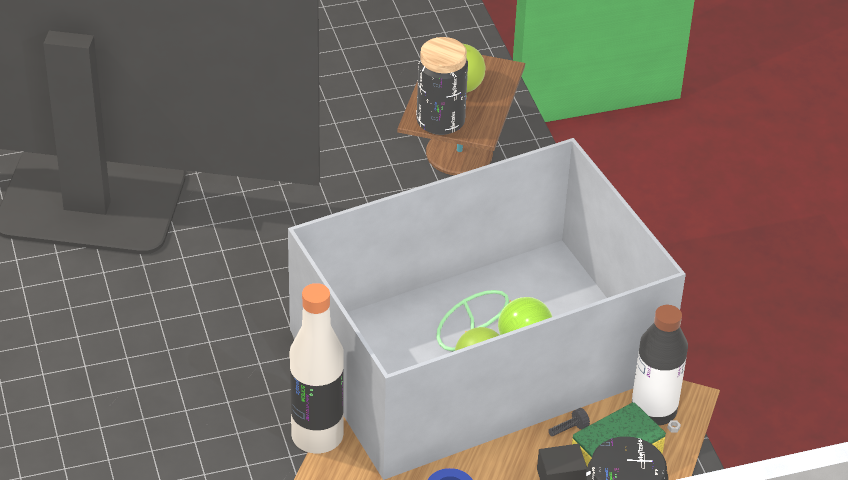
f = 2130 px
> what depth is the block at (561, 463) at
Its depth is about 2.40 m.
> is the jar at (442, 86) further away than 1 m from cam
Yes
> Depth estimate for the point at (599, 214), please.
2.58 m from the camera.
